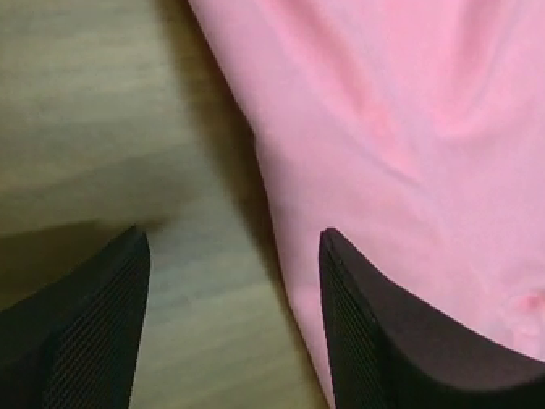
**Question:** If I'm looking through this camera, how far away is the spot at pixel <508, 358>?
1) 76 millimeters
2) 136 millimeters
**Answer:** 1) 76 millimeters

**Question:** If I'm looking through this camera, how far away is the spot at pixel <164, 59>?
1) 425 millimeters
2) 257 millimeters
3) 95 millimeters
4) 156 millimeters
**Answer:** 4) 156 millimeters

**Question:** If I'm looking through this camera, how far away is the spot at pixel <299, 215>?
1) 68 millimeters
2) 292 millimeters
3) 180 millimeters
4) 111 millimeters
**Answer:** 3) 180 millimeters

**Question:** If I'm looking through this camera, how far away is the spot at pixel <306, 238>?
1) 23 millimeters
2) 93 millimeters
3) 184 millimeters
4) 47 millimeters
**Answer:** 3) 184 millimeters

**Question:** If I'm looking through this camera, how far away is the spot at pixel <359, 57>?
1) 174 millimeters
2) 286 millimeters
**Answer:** 1) 174 millimeters

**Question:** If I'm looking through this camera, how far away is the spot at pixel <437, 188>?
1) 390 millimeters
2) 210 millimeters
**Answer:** 2) 210 millimeters

